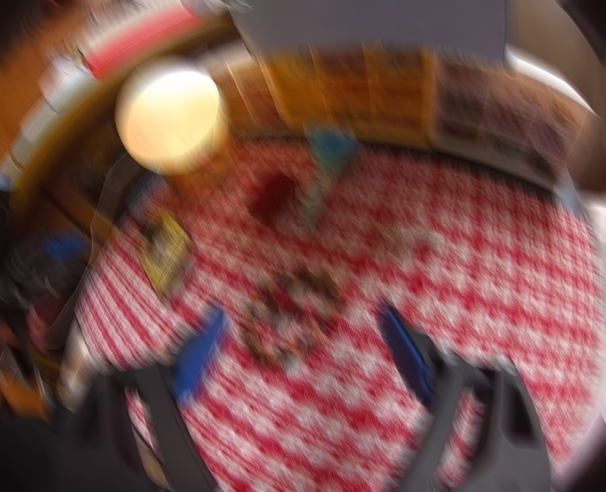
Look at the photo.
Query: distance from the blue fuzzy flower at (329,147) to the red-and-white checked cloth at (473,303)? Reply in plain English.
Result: Going straight from the blue fuzzy flower at (329,147) to the red-and-white checked cloth at (473,303) covers 17.0cm.
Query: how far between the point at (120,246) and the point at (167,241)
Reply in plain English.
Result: Between the point at (120,246) and the point at (167,241), the distance is 13.9cm.
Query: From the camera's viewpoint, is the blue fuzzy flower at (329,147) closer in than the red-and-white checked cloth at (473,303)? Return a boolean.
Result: false
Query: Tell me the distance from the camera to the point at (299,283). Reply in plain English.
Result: The camera sees the point at (299,283) at a depth of 16.9cm.
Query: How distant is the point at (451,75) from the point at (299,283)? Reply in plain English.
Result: A straight line from the point at (299,283) to the point at (451,75) would be 23.0cm long.
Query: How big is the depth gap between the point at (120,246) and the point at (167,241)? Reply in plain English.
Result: The depth of the point at (120,246) exceeds that of the point at (167,241) by 5.6cm.
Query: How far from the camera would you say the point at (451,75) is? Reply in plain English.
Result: In camera coordinates, the point at (451,75) has a depth of 13.7cm.
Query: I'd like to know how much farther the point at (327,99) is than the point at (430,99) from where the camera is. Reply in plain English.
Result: Behind the point at (430,99), at a greater camera distance, sits the point at (327,99), by 6.4cm.
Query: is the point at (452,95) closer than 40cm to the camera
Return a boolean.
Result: true
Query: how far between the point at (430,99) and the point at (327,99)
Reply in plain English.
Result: The segment joining the point at (430,99) and the point at (327,99) has a length of 11.7cm.
